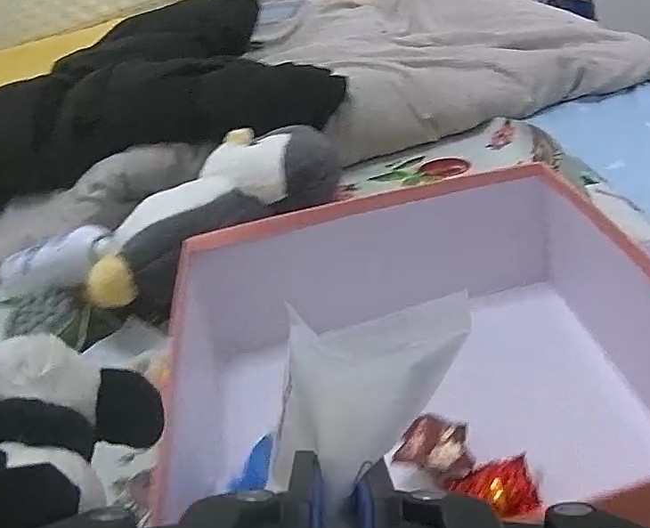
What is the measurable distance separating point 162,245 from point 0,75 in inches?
58.80

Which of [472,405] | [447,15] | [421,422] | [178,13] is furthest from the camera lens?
[447,15]

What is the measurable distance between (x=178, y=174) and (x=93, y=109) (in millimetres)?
165

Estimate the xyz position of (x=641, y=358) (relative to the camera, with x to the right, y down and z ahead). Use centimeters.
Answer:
(21.7, 6.2, 41.4)

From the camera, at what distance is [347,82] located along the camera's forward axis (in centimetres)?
89.1

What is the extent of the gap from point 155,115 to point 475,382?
1.776ft

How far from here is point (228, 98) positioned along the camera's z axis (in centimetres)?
79.5

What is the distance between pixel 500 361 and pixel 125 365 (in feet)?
1.090

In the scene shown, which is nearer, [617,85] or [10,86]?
[10,86]

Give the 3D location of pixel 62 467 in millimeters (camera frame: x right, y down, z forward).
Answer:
(-77, 58, 176)

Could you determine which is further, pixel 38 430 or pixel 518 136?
pixel 518 136

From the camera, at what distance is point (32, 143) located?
33.78 inches

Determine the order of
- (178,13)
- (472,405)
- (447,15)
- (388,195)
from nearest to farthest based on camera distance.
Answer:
(472,405)
(388,195)
(178,13)
(447,15)

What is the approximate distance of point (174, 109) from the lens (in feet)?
2.656

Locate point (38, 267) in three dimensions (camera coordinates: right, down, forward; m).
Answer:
(-0.304, 0.000, 0.659)

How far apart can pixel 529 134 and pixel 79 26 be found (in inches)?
63.06

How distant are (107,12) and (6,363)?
77.30 inches

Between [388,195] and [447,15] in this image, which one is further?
[447,15]

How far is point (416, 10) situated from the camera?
1318mm

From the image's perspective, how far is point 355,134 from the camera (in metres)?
0.869

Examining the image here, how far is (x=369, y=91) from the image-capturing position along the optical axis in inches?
34.88

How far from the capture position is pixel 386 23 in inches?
50.47

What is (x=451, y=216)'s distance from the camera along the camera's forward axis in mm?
547
